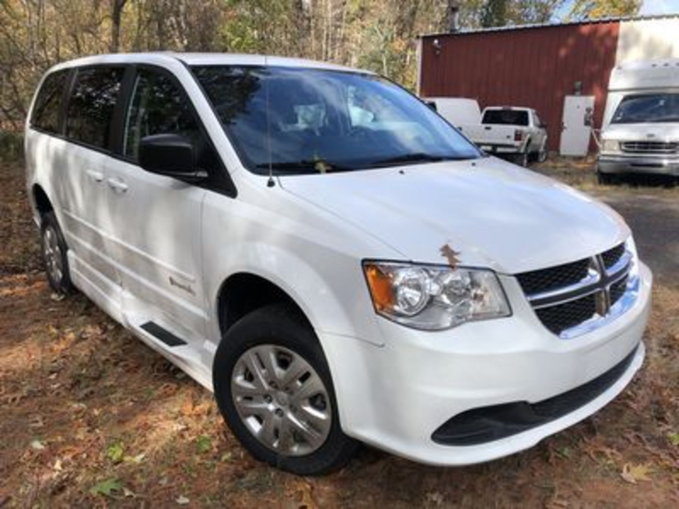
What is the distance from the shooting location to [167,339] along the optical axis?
355cm

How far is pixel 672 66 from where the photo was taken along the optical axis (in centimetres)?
1356

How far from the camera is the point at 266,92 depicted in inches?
137

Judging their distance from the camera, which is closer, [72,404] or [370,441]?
[370,441]

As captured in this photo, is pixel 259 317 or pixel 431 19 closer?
pixel 259 317

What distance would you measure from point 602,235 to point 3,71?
13090 millimetres

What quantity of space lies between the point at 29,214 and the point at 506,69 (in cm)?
1851

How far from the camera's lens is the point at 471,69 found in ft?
78.2

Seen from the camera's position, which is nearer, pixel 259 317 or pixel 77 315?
pixel 259 317

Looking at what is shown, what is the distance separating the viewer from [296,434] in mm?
2854

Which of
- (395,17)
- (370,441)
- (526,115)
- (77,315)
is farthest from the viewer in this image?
(395,17)

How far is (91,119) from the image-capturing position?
4344 mm

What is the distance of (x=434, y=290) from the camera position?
93.7 inches

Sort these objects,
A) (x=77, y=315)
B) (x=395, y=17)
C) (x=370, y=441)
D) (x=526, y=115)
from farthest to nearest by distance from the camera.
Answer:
(x=395, y=17), (x=526, y=115), (x=77, y=315), (x=370, y=441)

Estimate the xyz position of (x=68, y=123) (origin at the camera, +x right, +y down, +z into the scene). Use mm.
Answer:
(-1945, -942, 4727)

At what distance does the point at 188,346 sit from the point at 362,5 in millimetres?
24600

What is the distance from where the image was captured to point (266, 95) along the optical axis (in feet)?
11.4

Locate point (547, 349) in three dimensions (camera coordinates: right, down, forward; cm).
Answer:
(77, 35, 245)

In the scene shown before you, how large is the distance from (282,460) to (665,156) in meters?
11.5

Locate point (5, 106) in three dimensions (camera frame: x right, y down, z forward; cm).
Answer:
(-666, -295, 1315)

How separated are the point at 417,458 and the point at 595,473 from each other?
1.13 m

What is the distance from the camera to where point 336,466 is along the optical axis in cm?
277

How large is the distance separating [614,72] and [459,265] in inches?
556
